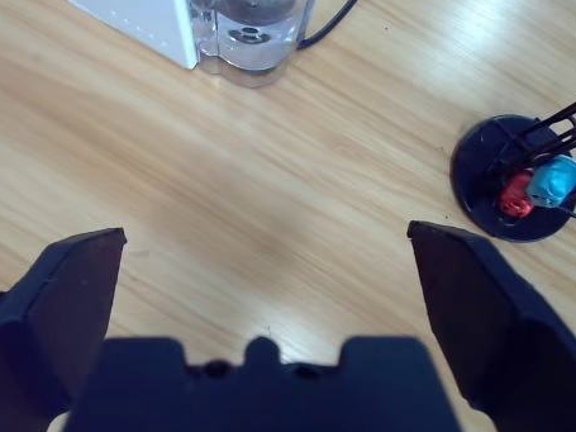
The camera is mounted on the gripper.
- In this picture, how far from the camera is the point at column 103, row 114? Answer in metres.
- 0.307 metres from the camera.
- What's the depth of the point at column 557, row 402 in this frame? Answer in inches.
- The camera is 2.6 inches from the point at column 557, row 402.
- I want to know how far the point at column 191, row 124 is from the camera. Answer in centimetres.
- Roughly 31.5 centimetres.
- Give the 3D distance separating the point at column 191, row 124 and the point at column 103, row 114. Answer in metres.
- They're about 0.073 metres apart.
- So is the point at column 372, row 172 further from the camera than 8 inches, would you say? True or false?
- True
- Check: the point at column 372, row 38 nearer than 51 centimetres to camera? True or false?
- True
